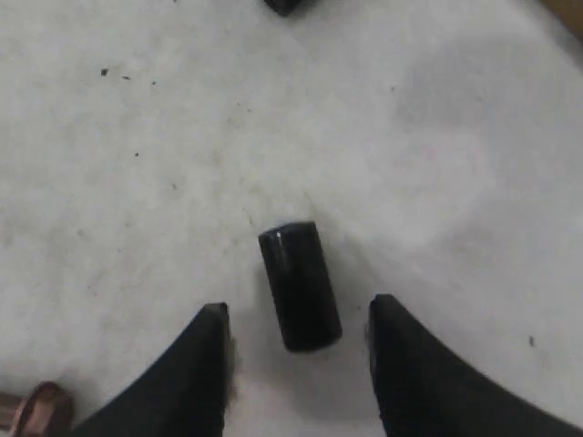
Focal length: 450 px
Operator: I need the actual distance from the white cloth @ x=137, y=182 to the surface at x=117, y=161, not the on-screen one. Answer in m.
Robot: 0.009
Operator: What's the depth of the surface at x=454, y=384 in this frame? Answer in m.
Robot: 0.078
Operator: camera to the surface at x=410, y=337 distance pls
Answer in m.
Robot: 0.094
Operator: Please compute the straight-line distance between the surface at x=214, y=318 and the surface at x=356, y=345. Answer in m.
Robot: 0.034
Operator: Which one is closer to the lens, the surface at x=203, y=224 or the surface at x=214, y=318, in this image?
Robot: surface at x=214, y=318
Operator: The white cloth @ x=137, y=182 is how far from the camera? Answer in m.
Robot: 0.146
Operator: Less than 0.05 meters from the camera: is that where the surface at x=356, y=345 is? Return a boolean.
Robot: False
Operator: Please report the distance between the lens and the surface at x=311, y=271. Answer in m.
Robot: 0.134
